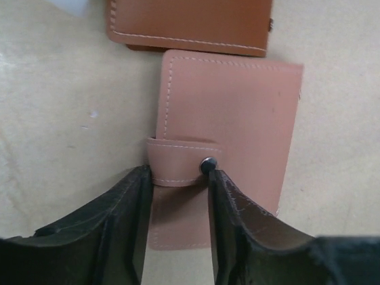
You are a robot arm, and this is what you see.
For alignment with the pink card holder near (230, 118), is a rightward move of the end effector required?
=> yes
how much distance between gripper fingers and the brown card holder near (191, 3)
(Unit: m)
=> approx 0.081 meters
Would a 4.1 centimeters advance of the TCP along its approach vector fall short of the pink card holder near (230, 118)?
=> no
